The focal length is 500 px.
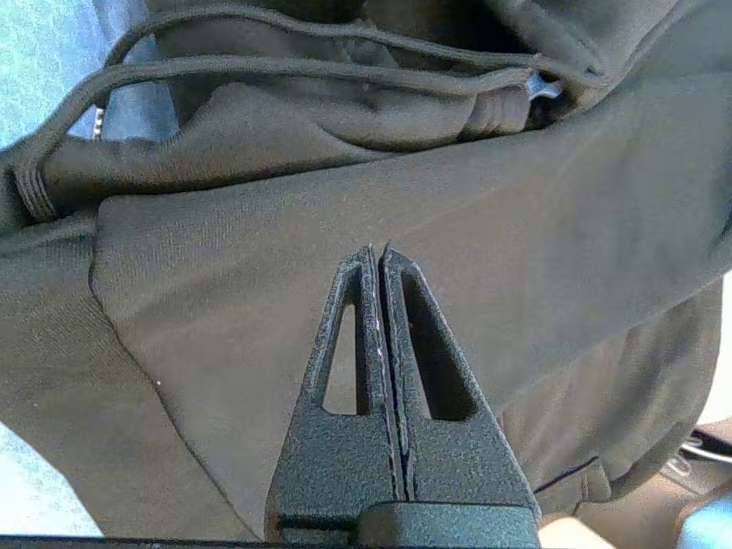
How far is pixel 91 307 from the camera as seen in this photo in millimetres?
158

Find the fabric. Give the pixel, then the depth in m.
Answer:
(529,197), 0.270 m

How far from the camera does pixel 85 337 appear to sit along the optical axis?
0.165 metres

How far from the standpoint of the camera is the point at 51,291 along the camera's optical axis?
149 millimetres

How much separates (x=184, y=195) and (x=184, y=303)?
0.130 feet

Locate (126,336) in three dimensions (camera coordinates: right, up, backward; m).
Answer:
(-0.086, -0.022, -0.169)

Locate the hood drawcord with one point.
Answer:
[271, 69]

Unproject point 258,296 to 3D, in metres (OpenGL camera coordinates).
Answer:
(-0.043, -0.009, -0.195)

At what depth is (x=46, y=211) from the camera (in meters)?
0.153

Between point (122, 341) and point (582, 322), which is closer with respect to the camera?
point (122, 341)

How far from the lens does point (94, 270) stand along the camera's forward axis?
152mm

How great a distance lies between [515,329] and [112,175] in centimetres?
23.5

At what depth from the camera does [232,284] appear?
0.186 m

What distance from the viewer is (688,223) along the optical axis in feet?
1.078

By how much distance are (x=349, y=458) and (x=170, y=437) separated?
6.04 inches

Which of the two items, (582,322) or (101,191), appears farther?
(582,322)

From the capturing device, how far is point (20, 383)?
163 millimetres

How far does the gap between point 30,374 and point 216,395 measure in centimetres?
7.1

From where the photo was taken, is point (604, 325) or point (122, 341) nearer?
point (122, 341)
